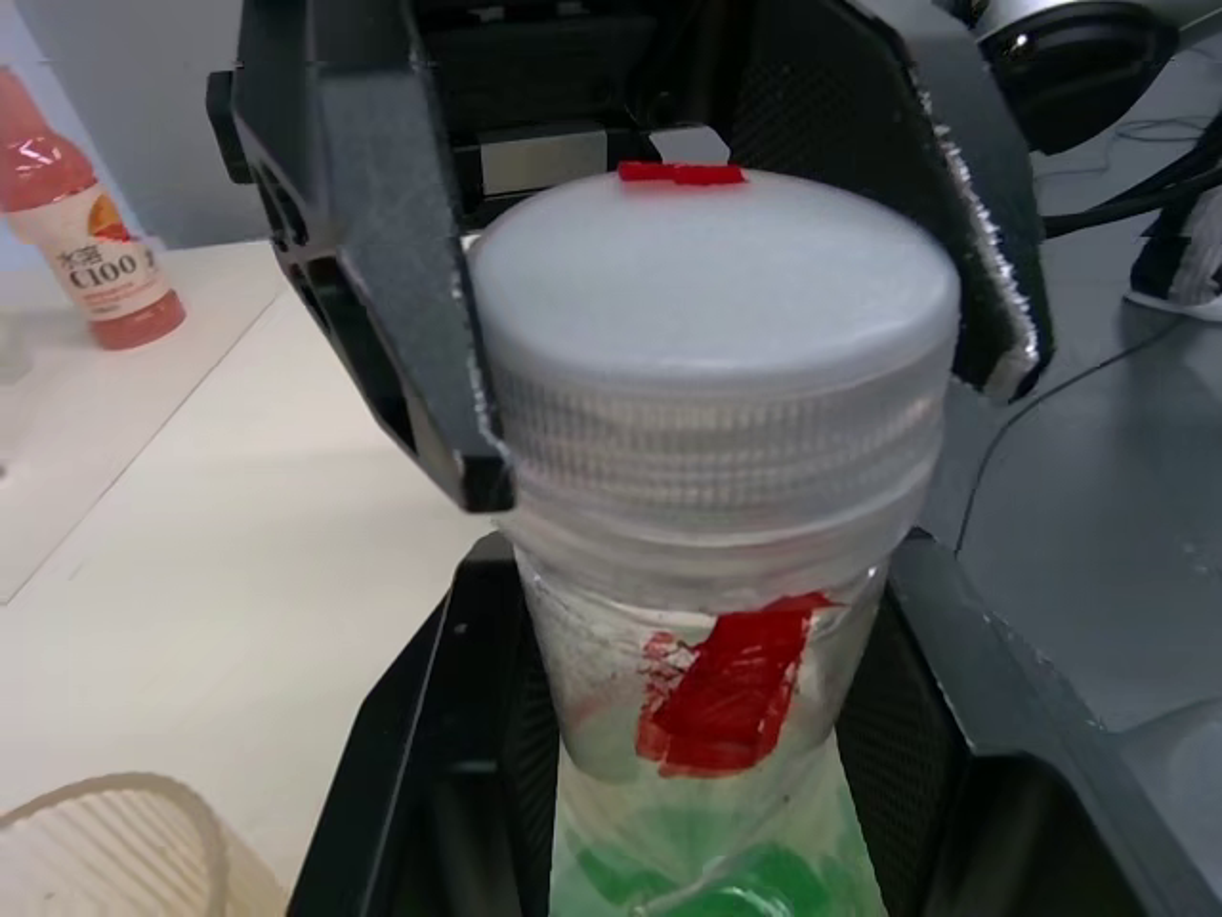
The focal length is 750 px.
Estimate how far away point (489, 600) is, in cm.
6.8
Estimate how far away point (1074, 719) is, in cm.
5.7
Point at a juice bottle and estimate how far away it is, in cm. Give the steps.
Pixel: (58, 209)
Endpoints: (25, 240), (102, 187)
Size in the image = sqrt((102 - 25)**2 + (240 - 187)**2) = 93 px
True size ~ 5.9 cm
Depth = focal length * true size / size in the image = 750 * 5.9 / 93 = 47.6 cm
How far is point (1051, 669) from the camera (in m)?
0.062
